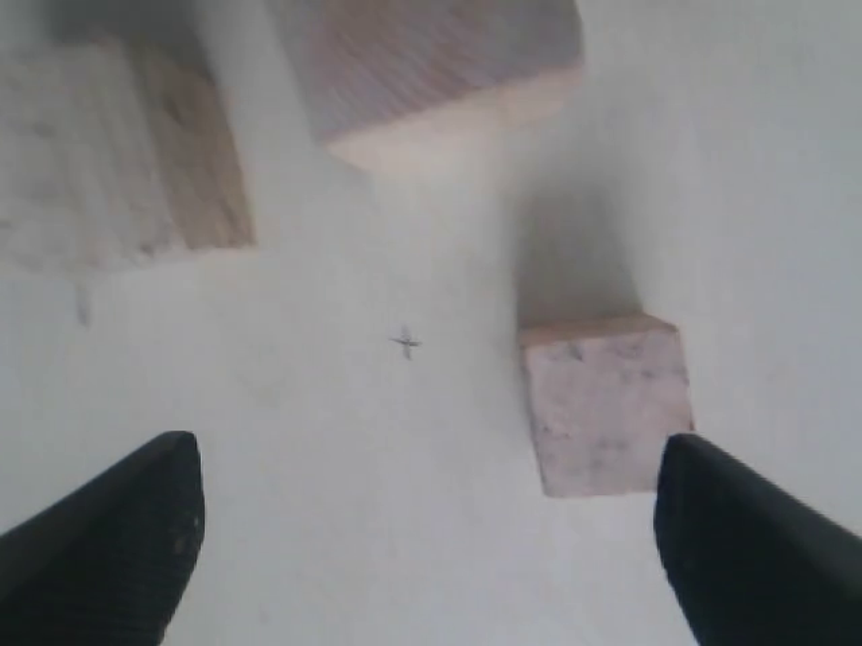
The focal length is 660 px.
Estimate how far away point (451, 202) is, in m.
0.205
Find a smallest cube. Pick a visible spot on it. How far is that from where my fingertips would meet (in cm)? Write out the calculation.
Where the fingertips would meet: at (437, 482), depth ≈ 12.0 cm
Smallest cube: at (606, 380), depth ≈ 16.3 cm
Forward = object depth - fingertip depth = 16.3 - 12.0 = 4.3 cm
Right of the fingertips ≈ 4.2 cm
Down from the fingertips ≈ -1.3 cm
Total distance = sqrt(forward^2 + right^2 + down^2) = sqrt(4.3^2 + 4.2^2 + (-1.3)^2) = 6.1 cm
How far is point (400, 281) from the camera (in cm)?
21.0
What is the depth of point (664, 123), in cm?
19.5
